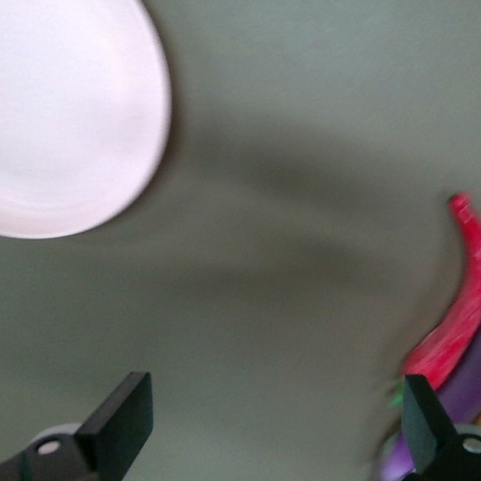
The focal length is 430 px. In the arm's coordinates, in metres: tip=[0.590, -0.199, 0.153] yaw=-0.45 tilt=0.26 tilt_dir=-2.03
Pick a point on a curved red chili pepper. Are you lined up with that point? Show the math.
Curved red chili pepper: at (437, 354)
Where the gripper would land: (291, 231)
Error right in the image ~ 0.109 m
Error up in the image ~ -0.092 m
Image right, in the arm's axes = (cos(yaw), sin(yaw)) = (cos(-0.45), sin(-0.45)) = (0.900, -0.435)
Image up, in the arm's axes = (-sin(yaw), cos(yaw)) = (0.435, 0.900)
Move = error right * image right + error up * image up = 0.109 * (0.900, -0.435) + (-0.092) * (0.435, 0.900) = (0.058, -0.130) m
Goal = tip + move = (0.590, -0.199) + (0.058, -0.130) = (0.648, -0.329) m
Distance to move = sqrt(0.058**2 + (-0.130)**2) = 0.142 m
Lined up (within 0.02 m)? 0.142 >= 0.02, so no
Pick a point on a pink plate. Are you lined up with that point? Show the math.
Pink plate: at (62, 86)
Where the gripper would land: (291, 231)
Error right in the image ~ -0.145 m
Error up in the image ~ 0.108 m
Image right, in the arm's axes = (cos(yaw), sin(yaw)) = (cos(-0.45), sin(-0.45)) = (0.900, -0.435)
Image up, in the arm's axes = (-sin(yaw), cos(yaw)) = (0.435, 0.900)
Move = error right * image right + error up * image up = -0.145 * (0.900, -0.435) + 0.108 * (0.435, 0.900) = (-0.084, 0.160) m
Goal = tip + move = (0.590, -0.199) + (-0.084, 0.160) = (0.506, -0.039) m
Distance to move = sqrt((-0.084)**2 + 0.160**2) = 0.181 m
Lined up (within 0.02 m)? 0.181 >= 0.02, so no
